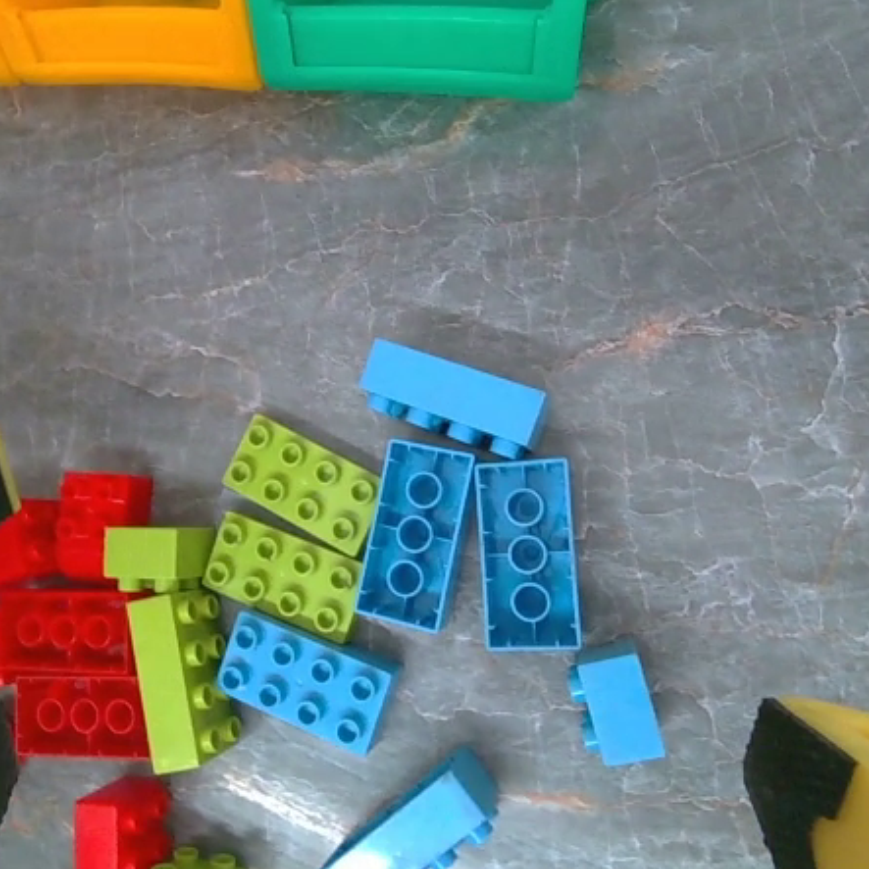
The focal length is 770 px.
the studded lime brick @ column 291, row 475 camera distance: 30.2 centimeters.
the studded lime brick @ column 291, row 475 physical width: 3.1 centimeters.
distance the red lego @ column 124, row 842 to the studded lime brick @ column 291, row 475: 15.1 centimeters.
